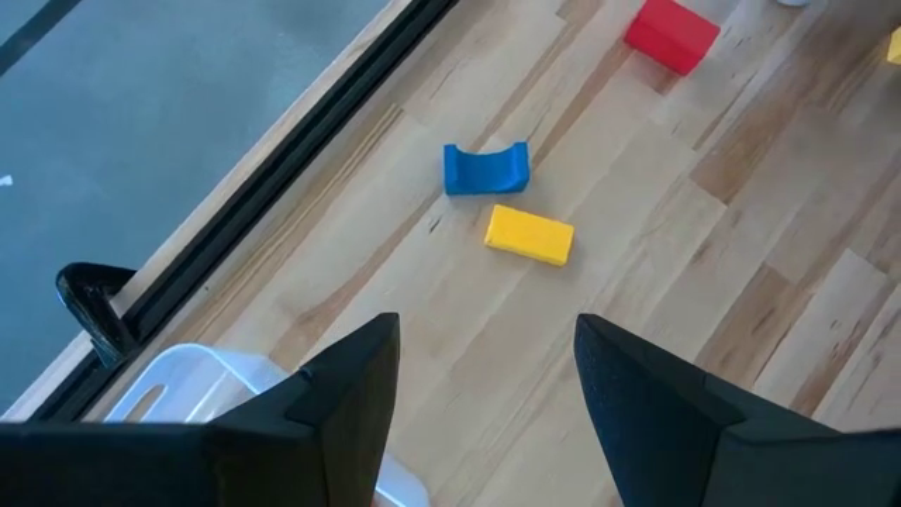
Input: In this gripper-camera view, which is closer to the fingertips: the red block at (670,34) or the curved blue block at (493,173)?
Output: the curved blue block
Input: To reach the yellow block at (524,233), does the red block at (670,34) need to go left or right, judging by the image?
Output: left
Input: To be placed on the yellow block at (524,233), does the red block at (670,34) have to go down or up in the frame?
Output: down
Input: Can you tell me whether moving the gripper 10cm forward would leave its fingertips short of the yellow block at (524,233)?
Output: yes
